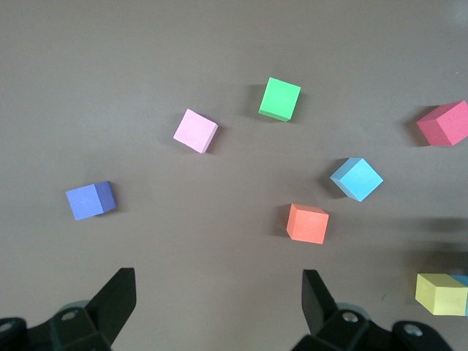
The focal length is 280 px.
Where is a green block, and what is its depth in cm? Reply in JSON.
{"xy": [281, 94], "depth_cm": 52.1}
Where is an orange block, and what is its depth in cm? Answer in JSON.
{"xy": [308, 221], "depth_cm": 54.5}
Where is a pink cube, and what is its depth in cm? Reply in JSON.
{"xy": [195, 131], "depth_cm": 53.3}
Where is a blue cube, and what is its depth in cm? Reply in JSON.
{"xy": [356, 178], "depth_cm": 53.4}
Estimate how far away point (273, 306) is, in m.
0.631
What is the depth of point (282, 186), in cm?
60.0
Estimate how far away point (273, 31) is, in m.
0.565
